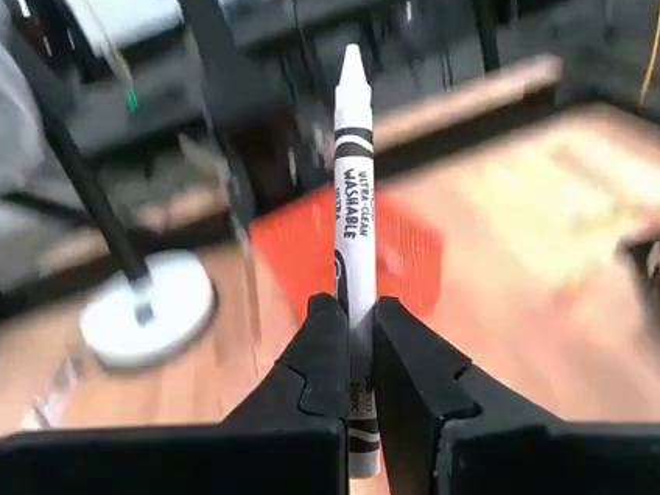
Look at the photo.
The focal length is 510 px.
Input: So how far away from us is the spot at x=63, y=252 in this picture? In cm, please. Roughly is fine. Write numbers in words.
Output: sixty-six centimetres
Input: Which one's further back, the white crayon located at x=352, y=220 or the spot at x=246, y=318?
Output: the spot at x=246, y=318
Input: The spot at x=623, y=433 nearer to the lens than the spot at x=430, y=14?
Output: yes
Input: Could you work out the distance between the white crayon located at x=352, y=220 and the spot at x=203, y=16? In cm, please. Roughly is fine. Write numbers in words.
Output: forty-five centimetres
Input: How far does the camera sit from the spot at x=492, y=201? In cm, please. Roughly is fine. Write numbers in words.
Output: forty-eight centimetres
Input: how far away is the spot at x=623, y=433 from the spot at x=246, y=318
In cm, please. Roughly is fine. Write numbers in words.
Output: forty-three centimetres
